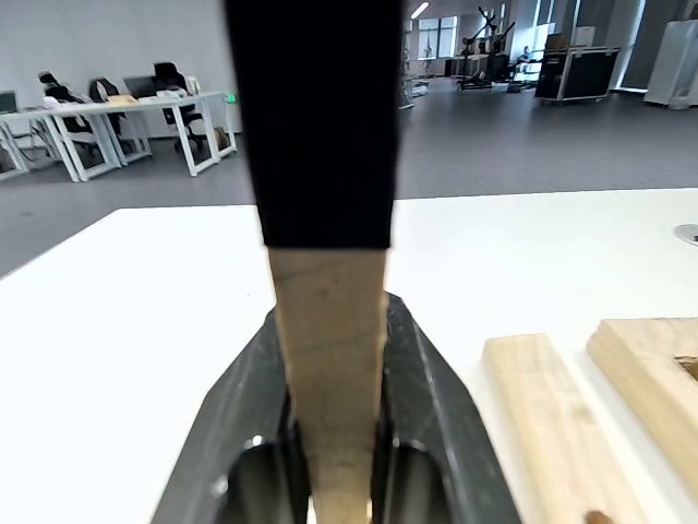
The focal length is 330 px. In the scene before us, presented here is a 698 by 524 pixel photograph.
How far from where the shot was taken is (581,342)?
21.2 centimetres

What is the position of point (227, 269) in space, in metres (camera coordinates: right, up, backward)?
(-0.116, 0.010, -0.316)

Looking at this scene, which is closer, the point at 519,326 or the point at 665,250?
the point at 519,326

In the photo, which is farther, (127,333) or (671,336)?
(127,333)

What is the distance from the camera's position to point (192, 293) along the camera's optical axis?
0.287 metres

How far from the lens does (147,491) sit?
0.151m

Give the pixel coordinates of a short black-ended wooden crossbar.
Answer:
(317, 121)

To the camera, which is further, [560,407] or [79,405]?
[79,405]

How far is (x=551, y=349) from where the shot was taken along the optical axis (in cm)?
17.8

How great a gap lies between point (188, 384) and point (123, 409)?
3.5cm

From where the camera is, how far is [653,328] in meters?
0.182

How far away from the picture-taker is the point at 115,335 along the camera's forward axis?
0.806 feet

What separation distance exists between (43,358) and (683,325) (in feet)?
1.318

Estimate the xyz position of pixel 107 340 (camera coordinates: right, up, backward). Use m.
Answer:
(-0.175, -0.044, -0.242)

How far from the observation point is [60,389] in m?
0.206

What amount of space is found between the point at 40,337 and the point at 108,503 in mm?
170

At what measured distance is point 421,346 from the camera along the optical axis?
0.068 meters

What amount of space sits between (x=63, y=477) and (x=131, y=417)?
37 mm
